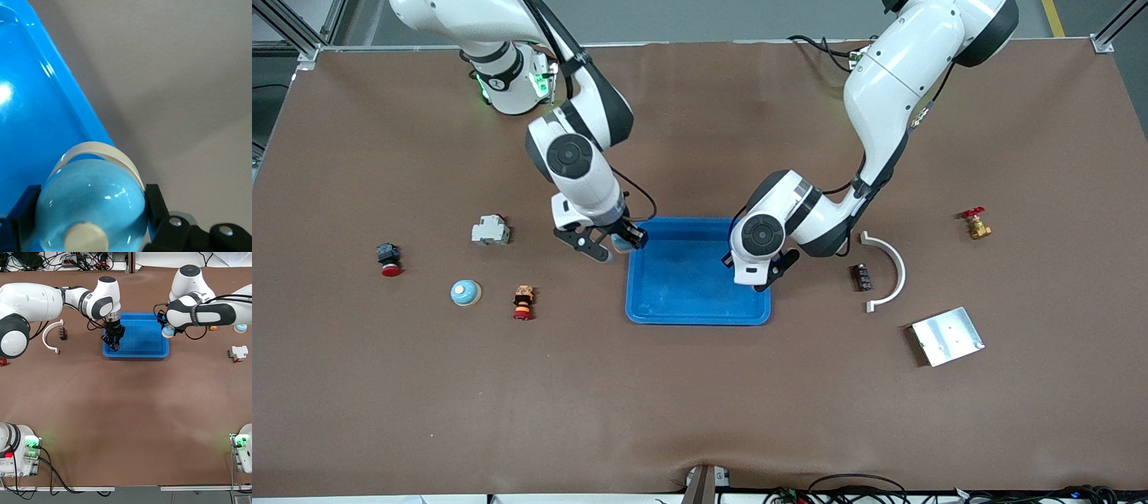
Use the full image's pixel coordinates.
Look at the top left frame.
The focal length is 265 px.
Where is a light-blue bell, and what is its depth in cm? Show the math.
Position in the image: (94, 204)
Edge pixels: (37, 202), (145, 202)
Size in the image = 145 − 37 = 108 px
Real size ≈ 5.2 cm
Distance from the camera = focal length × real size ÷ size in the image = 265 × 5.2 ÷ 108 = 12.8 cm
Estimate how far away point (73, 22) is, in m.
0.248
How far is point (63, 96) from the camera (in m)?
0.256
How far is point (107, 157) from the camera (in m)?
0.144
